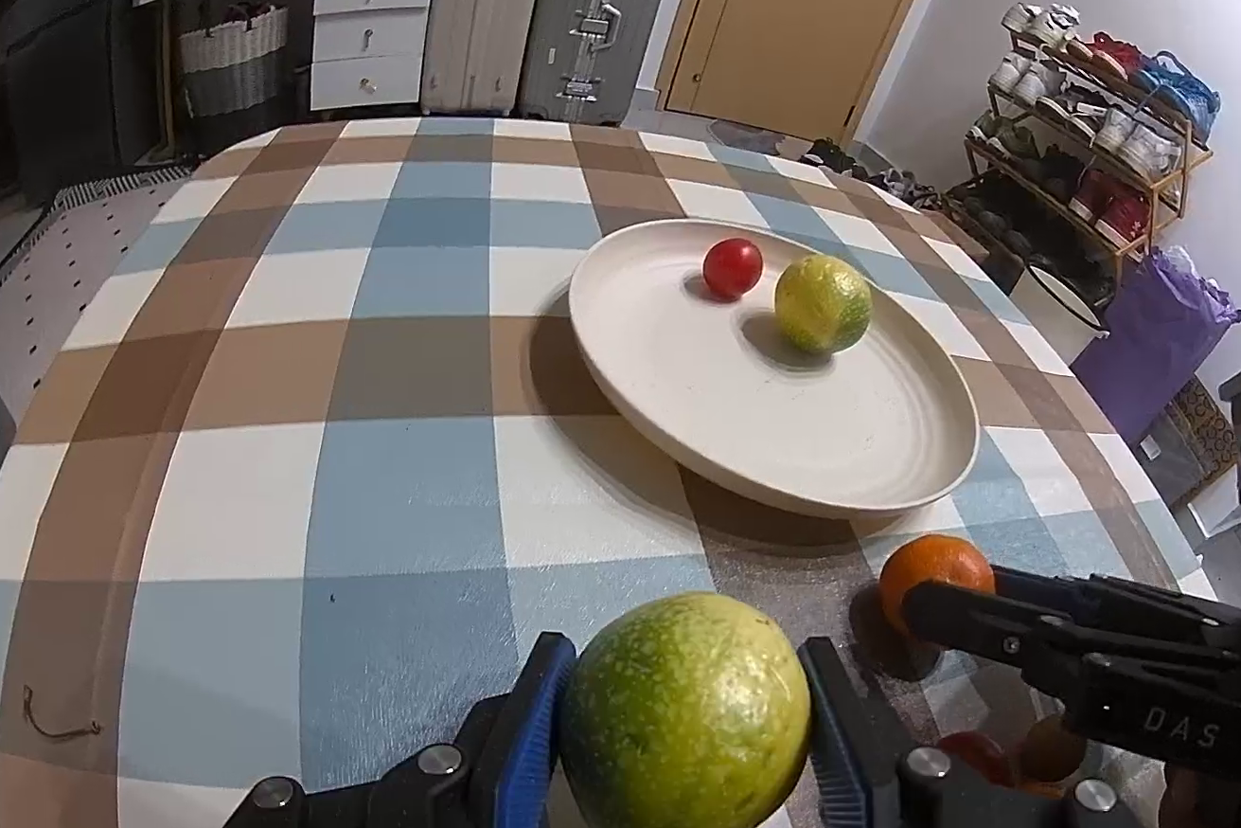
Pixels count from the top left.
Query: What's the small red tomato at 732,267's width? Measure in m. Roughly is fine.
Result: To grasp the small red tomato at 732,267, the gripper must open about 0.03 m.
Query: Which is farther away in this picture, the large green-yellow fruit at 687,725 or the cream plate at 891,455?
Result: Comparing how far the large green-yellow fruit at 687,725 and the cream plate at 891,455 are from the camera, the farther is the cream plate.
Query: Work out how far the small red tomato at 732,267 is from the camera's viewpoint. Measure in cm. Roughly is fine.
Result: From where the picture was taken, the small red tomato at 732,267 is about 28 cm away.
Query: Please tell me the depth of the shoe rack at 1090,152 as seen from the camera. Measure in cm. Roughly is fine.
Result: The shoe rack at 1090,152 has a depth from the camera of 106 cm.
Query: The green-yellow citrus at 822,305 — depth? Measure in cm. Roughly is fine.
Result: The estimated depth of the green-yellow citrus at 822,305 from the camera is 25 cm.
